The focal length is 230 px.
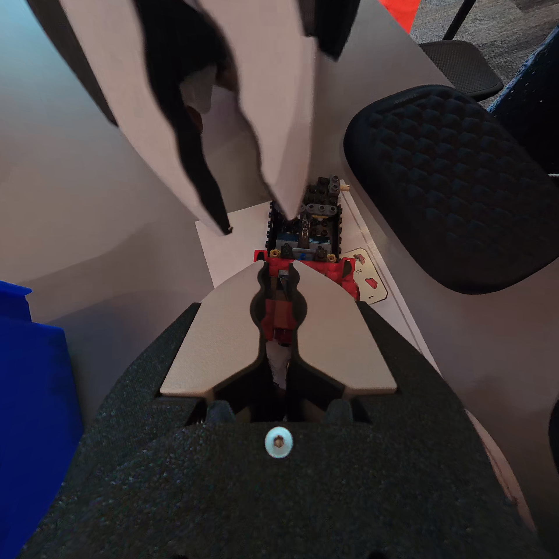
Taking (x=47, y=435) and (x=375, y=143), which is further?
(x=375, y=143)

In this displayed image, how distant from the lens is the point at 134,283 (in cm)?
17.4

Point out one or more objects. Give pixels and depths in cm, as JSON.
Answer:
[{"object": "chair seat", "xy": [460, 70], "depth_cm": 30.2}, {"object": "white instruction sheet", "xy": [229, 242], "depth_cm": 18.5}, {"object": "blue bin", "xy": [30, 378], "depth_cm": 12.1}, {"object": "lego model", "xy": [305, 239], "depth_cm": 17.2}]

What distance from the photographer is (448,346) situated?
0.166 metres

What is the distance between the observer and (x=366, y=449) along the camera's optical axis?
0.158ft

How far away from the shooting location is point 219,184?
19.9 cm

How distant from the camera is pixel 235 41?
70mm

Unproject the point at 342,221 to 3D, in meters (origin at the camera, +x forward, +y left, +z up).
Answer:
(0.191, -0.051, 0.047)

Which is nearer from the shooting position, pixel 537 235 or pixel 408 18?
pixel 537 235

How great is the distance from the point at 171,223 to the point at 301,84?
15.0cm

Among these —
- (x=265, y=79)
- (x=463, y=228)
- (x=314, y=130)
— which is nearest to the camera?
(x=265, y=79)

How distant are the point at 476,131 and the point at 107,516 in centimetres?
29.5

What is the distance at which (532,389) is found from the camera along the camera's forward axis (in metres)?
0.159

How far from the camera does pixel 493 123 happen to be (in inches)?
7.70

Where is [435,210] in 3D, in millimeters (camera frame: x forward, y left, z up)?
(174, -115, 51)

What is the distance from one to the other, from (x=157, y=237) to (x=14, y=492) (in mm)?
150

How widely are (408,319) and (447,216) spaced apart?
0.081 metres

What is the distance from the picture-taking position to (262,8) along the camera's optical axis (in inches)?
2.56
